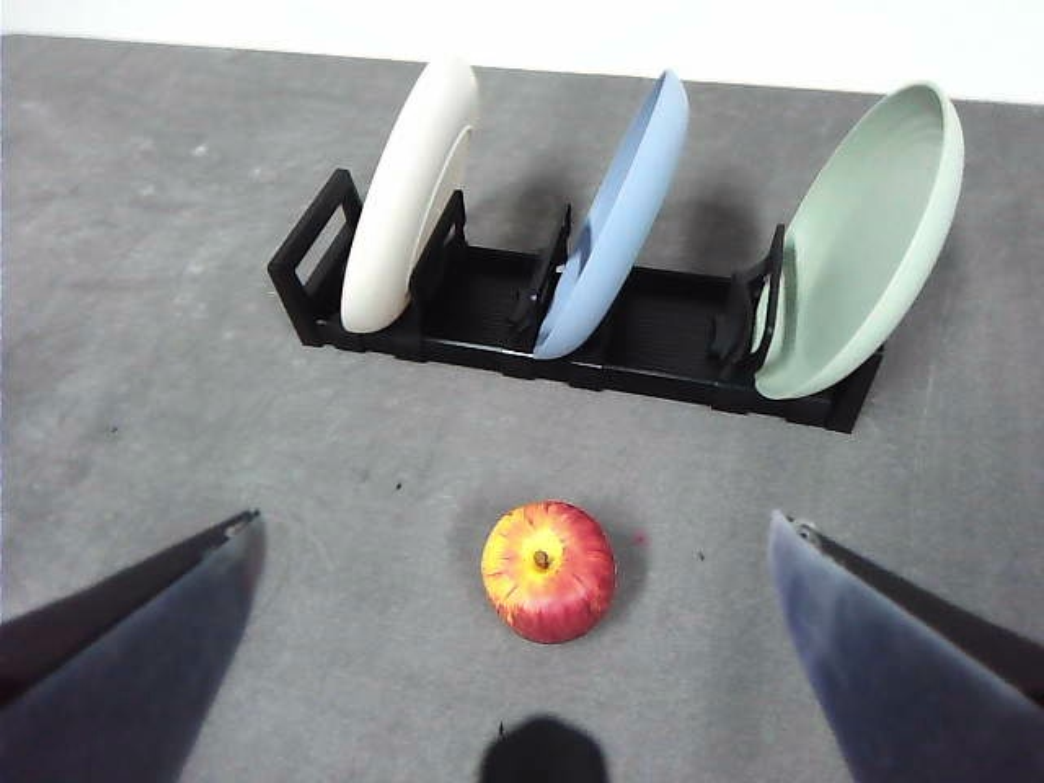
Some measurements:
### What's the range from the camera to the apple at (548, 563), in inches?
It's 14.9 inches away.

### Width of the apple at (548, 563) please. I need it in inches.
Looks like 2.6 inches.

